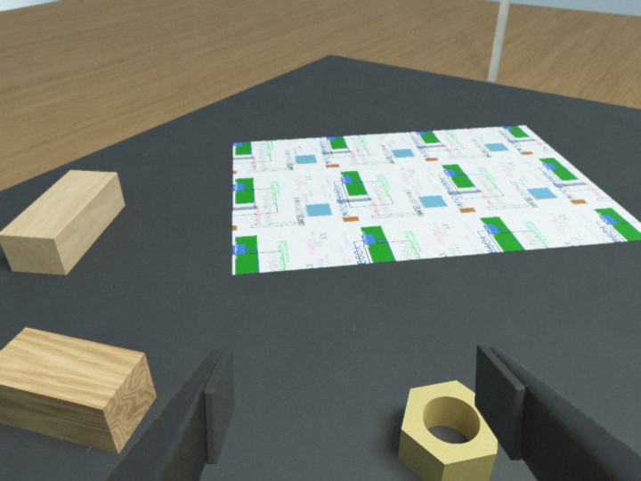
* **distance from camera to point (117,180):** 40.4 cm
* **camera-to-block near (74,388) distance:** 23.0 cm
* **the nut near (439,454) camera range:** 21.3 cm
